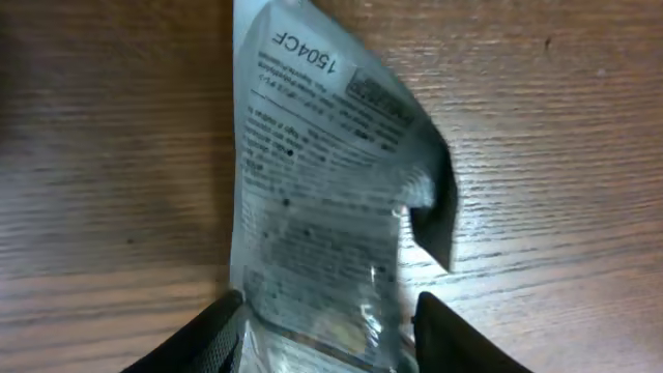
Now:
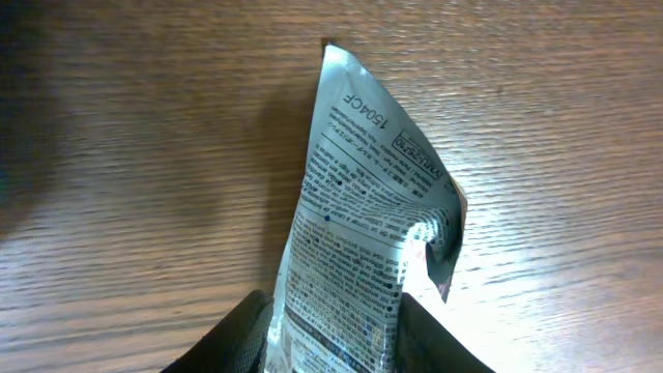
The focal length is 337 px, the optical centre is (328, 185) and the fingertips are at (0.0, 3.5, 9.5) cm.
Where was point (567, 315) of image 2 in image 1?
[587, 308]
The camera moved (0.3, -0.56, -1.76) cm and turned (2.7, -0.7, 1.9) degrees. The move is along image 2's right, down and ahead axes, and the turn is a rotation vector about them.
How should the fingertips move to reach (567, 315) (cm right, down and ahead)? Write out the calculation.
Match in image 1: (587, 308)
Lens distortion: small
With the camera's turn undone = (587, 308) rotated by (-2.7, 0.7, -1.9) degrees = (603, 319)
Parallax in x = 603 − 567 = 36 px
Pixels from centre = 603 − 328 = 275 px
Depth = (focal length × move right − pixels from centre × move ahead) / parallax = (337 × 0.3 − 275 × (-1.76)) / 36 = (101.1 − (-484)) / 36 = 585.1 / 36 = 16.3 cm
Right of the camera = (x − centre x) × depth / focal length = (567 − 328) × 16.3 / 337 = 11.6 cm
Down from the camera = (y − centre y) × depth / focal length = (315 − 185) × 16.3 / 337 = 6.3 cm
Offset = (right, down, depth) − fingertips = (11.6, 6.3, 16.3) − (0.0, 3.5, 9.5) = (11.6, 2.8, 6.8) cm
Would the fingertips close on that exact spot? no
